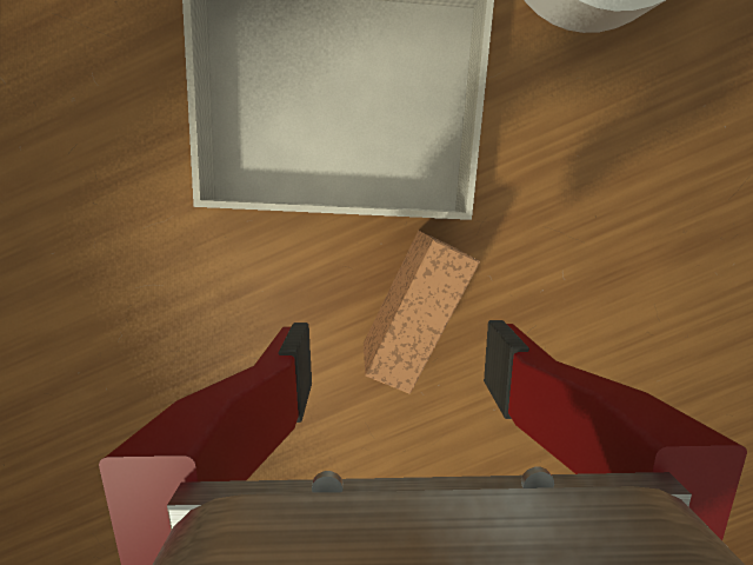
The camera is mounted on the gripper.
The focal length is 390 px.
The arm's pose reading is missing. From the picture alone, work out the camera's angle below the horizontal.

approx. 77°

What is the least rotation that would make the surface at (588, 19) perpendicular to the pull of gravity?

approx. 90°

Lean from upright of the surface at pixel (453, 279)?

approx. 90°

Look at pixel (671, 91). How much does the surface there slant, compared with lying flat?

approx. 0°

